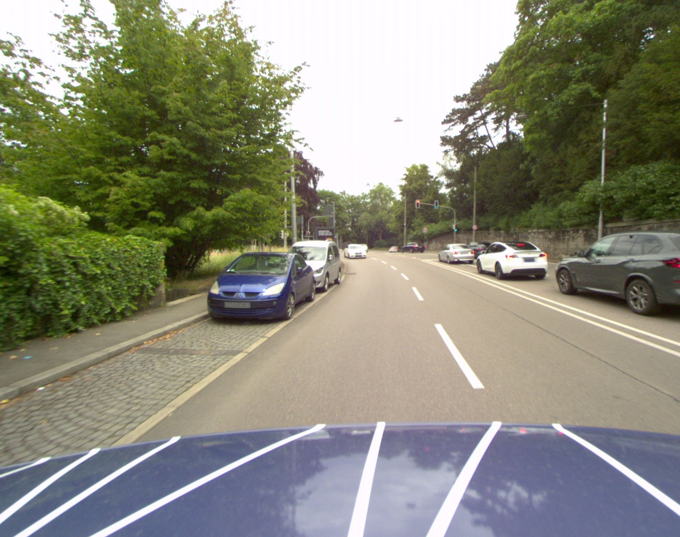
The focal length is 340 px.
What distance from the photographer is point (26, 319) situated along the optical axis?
17.9 feet

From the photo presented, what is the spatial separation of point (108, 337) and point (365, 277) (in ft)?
43.3

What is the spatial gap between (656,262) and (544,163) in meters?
20.1

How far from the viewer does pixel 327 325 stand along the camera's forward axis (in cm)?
761

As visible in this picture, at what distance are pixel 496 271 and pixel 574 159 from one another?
12.3 m

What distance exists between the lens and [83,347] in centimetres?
599

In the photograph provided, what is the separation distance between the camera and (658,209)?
41.0ft

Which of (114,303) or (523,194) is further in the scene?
(523,194)

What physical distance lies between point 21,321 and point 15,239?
1.16 meters

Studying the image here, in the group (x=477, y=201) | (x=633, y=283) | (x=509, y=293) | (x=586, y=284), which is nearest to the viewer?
(x=633, y=283)

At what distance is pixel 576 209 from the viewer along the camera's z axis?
18531 millimetres

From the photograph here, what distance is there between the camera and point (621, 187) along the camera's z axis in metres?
14.5

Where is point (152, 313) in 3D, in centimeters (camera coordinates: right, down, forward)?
(-407, 98, 834)

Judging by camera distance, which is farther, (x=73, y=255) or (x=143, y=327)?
(x=143, y=327)

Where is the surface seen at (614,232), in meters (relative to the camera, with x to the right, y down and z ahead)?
(14.58, -1.87, 16.21)

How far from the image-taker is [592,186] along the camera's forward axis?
1726cm

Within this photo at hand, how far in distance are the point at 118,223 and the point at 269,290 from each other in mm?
6368

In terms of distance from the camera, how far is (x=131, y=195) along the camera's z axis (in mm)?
9900

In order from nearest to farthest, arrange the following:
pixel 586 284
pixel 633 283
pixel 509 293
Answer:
1. pixel 633 283
2. pixel 586 284
3. pixel 509 293

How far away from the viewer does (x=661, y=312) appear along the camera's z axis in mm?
5870

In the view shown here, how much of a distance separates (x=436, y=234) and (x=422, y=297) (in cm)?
3780

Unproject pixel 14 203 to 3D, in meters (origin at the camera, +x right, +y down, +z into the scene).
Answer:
(-5.09, -1.06, 6.14)

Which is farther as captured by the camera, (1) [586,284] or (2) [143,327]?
(1) [586,284]
